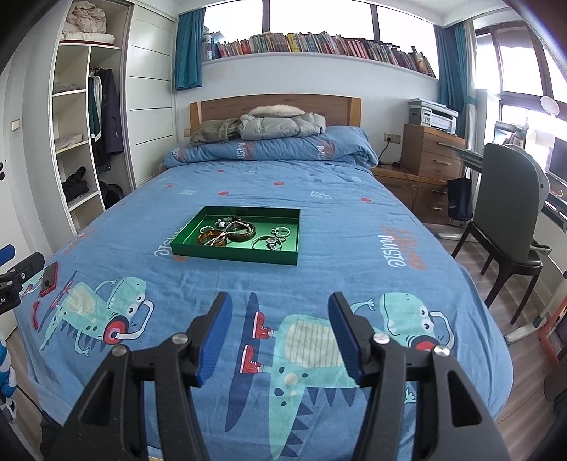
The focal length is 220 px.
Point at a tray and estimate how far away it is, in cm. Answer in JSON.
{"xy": [234, 254], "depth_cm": 45.9}
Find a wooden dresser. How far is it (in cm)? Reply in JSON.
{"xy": [432, 156], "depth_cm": 136.9}
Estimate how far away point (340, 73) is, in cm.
145.7
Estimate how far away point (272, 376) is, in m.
0.255
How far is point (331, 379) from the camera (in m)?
0.246
